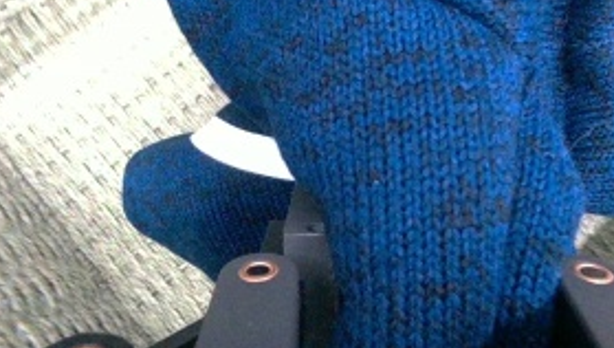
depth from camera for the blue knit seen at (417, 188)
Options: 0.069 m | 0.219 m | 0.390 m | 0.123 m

0.069 m

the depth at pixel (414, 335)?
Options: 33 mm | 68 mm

68 mm

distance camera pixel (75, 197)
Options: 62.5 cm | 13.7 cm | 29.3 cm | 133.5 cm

29.3 cm

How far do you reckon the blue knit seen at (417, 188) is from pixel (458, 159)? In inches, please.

0.3 in.

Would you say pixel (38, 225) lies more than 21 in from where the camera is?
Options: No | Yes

No

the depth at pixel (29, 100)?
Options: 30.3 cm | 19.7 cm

30.3 cm

